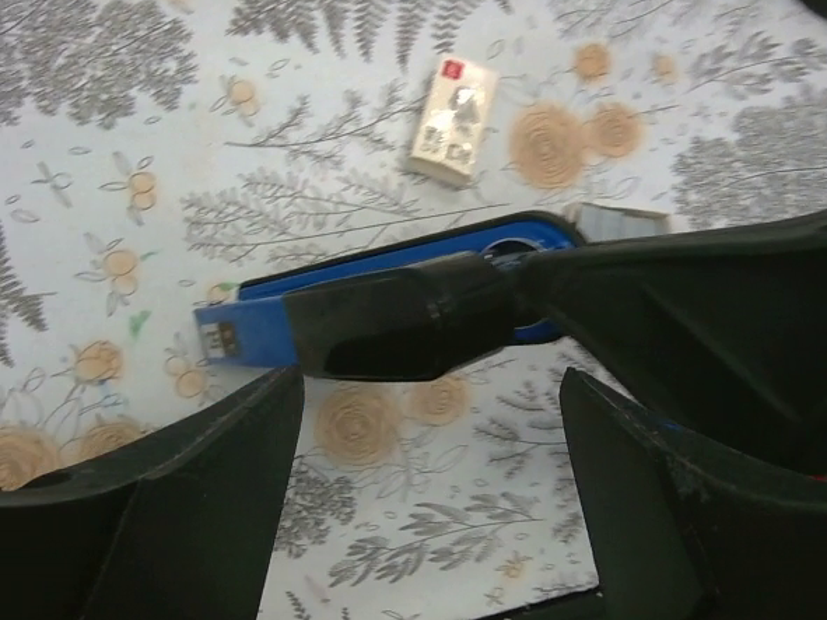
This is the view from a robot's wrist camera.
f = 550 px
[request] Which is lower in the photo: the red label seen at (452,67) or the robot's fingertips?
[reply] In the photo, the robot's fingertips appear lower than the red label seen at (452,67).
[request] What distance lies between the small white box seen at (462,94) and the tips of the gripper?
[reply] 0.163 m away.
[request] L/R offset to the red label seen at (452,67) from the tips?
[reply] 0.008 m right, roughly.
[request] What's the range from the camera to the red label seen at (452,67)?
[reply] I'd say 0.256 m.
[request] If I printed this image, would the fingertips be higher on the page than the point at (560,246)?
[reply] No.
